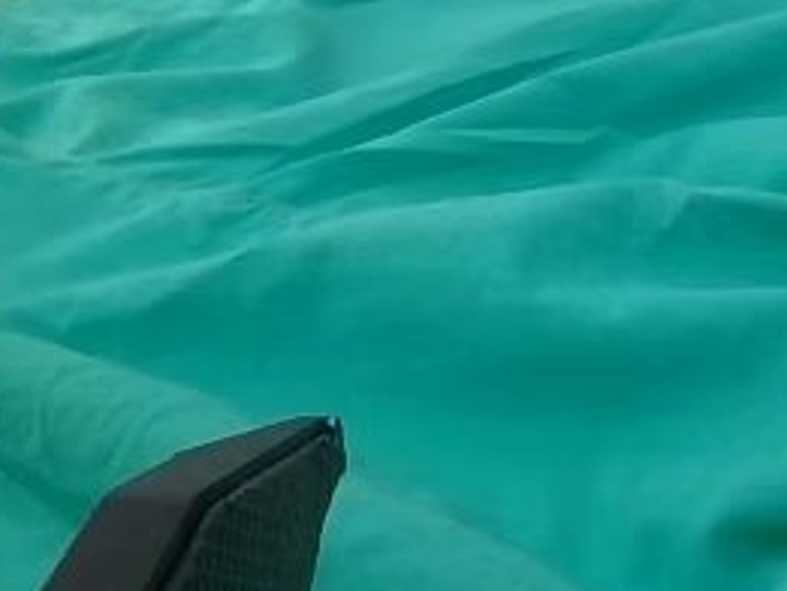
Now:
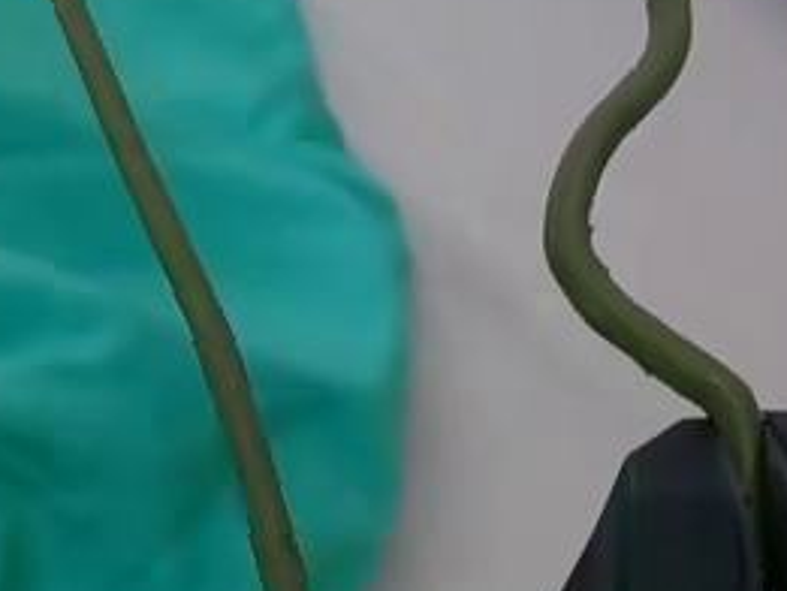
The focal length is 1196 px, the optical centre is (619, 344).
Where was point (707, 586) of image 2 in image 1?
on the gripper
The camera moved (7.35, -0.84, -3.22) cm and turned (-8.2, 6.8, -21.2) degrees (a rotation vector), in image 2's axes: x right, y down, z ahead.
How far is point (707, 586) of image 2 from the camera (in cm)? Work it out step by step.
Match in image 1: it moves with the camera, so can't triangulate
Estimated depth ~ 7.1 cm
